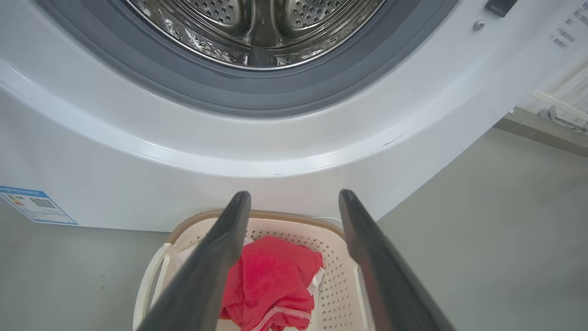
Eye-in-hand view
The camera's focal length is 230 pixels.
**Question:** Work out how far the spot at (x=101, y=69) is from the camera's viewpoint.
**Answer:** approx. 17.4 centimeters

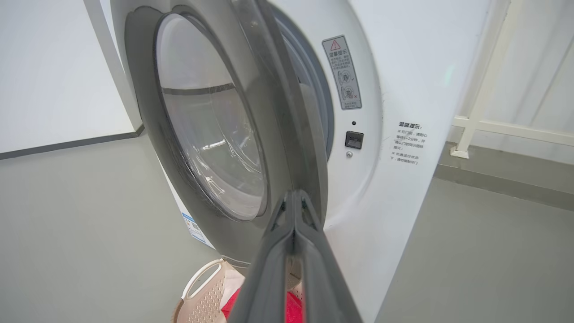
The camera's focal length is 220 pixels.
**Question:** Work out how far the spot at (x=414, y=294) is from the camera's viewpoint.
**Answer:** approx. 54.6 centimeters

